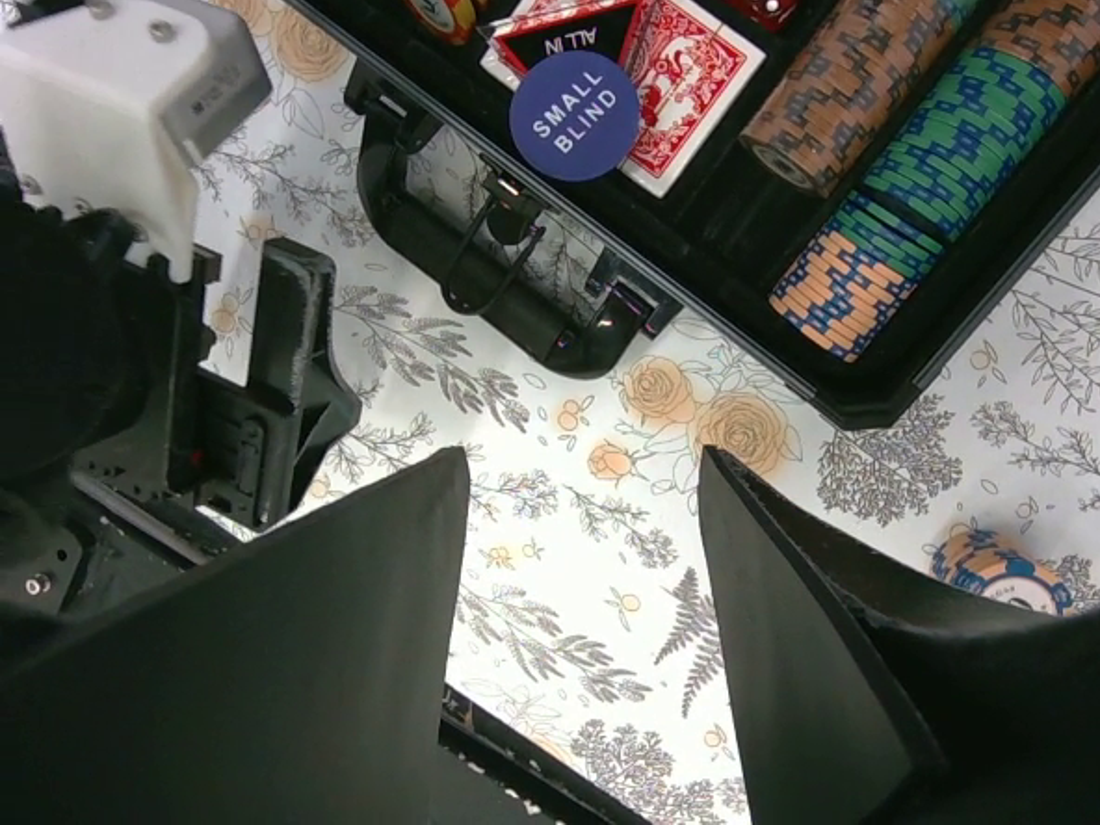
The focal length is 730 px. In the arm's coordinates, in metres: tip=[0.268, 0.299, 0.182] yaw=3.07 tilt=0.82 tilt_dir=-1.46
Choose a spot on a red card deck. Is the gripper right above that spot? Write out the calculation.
Red card deck: at (673, 69)
Spot straight below the gripper: (660, 390)
Gap right in the image ≈ 0.009 m
Gap up in the image ≈ 0.124 m
Image right, in the arm's axes = (cos(yaw), sin(yaw)) = (cos(3.07), sin(3.07)) = (-0.997, 0.072)
Image up, in the arm's axes = (-sin(yaw), cos(yaw)) = (-0.072, -0.997)
Move = gap right * image right + gap up * image up = 0.009 * (-0.997, 0.072) + 0.124 * (-0.072, -0.997) = (-0.018, -0.123) m
Goal = tip + move = (0.268, 0.299) + (-0.018, -0.123) = (0.250, 0.176) m
Distance to move = sqrt((-0.018)^2 + (-0.123)^2) = 0.124 m
Lined up (within 0.02 m)? 0.124 >= 0.02, so no
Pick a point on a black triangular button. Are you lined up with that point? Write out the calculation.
Black triangular button: at (578, 36)
Spot straight below the gripper: (660, 390)
Gap right in the image ≈ -0.026 m
Gap up in the image ≈ 0.137 m
Image right, in the arm's axes = (cos(yaw), sin(yaw)) = (cos(3.07), sin(3.07)) = (-0.997, 0.072)
Image up, in the arm's axes = (-sin(yaw), cos(yaw)) = (-0.072, -0.997)
Move = gap right * image right + gap up * image up = -0.026 * (-0.997, 0.072) + 0.137 * (-0.072, -0.997) = (0.016, -0.138) m
Goal = tip + move = (0.268, 0.299) + (0.016, -0.138) = (0.284, 0.161) m
Distance to move = sqrt(0.016^2 + (-0.138)^2) = 0.139 m
Lined up (within 0.02 m)? 0.139 >= 0.02, so no
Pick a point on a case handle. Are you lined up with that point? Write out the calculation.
Case handle: at (420, 242)
Spot straight below the gripper: (660, 390)
Gap right in the image ≈ -0.098 m
Gap up in the image ≈ 0.064 m
Image right, in the arm's axes = (cos(yaw), sin(yaw)) = (cos(3.07), sin(3.07)) = (-0.997, 0.072)
Image up, in the arm's axes = (-sin(yaw), cos(yaw)) = (-0.072, -0.997)
Move = gap right * image right + gap up * image up = -0.098 * (-0.997, 0.072) + 0.064 * (-0.072, -0.997) = (0.093, -0.071) m
Goal = tip + move = (0.268, 0.299) + (0.093, -0.071) = (0.361, 0.228) m
Distance to move = sqrt(0.093^2 + (-0.071)^2) = 0.117 m
Lined up (within 0.02 m)? 0.117 >= 0.02, so no
